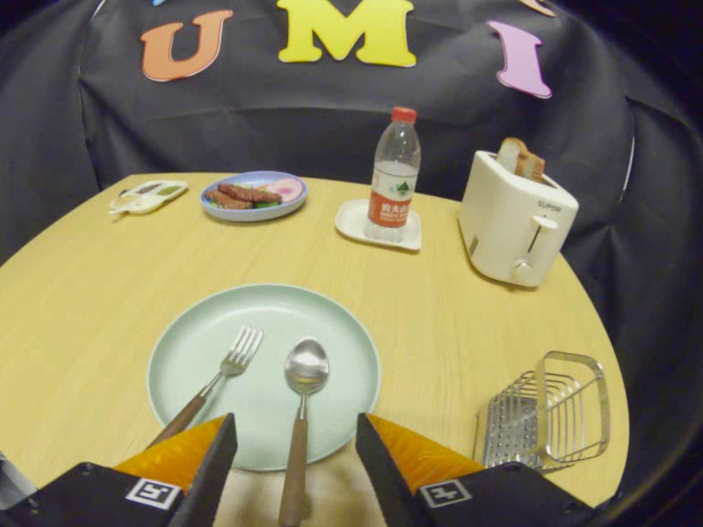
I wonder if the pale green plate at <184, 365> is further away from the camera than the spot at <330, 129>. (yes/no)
no
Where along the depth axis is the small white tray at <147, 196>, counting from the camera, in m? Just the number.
0.516
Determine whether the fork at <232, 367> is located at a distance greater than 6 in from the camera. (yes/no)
yes
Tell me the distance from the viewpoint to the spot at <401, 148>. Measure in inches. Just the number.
13.9
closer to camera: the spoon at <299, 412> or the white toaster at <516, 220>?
spoon
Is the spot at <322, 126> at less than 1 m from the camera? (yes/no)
yes
